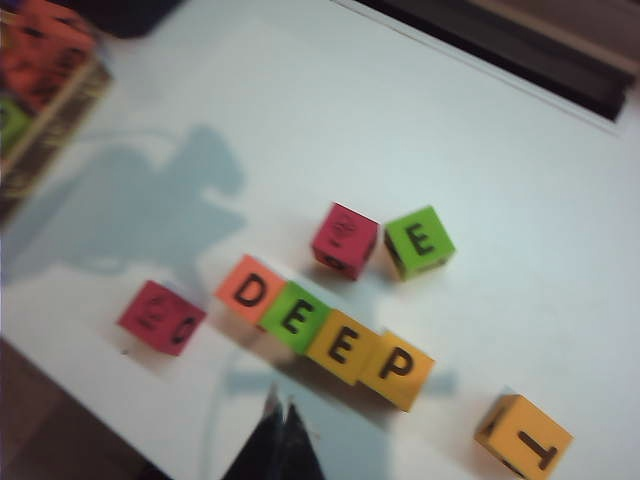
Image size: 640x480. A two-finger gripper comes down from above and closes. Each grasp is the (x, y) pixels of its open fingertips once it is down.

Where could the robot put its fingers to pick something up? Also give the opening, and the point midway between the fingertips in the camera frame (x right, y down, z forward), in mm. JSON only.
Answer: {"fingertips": [[314, 228], [377, 260]], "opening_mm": 74, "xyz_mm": [20, 6, 464]}

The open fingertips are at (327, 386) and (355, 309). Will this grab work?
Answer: Yes

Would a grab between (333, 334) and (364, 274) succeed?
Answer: No

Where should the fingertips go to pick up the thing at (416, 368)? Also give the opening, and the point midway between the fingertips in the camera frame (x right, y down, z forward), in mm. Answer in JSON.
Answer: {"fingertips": [[301, 368], [338, 301]], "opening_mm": 72, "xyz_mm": [-5, 93, 439]}

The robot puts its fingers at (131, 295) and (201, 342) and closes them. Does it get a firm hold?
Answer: Yes

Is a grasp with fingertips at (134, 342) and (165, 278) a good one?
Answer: Yes

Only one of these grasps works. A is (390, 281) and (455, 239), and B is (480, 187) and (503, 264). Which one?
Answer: A

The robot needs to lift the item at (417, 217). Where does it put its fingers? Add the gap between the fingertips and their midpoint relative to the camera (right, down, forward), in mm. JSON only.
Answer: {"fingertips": [[380, 265], [450, 227]], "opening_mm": 82, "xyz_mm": [91, 8, 460]}

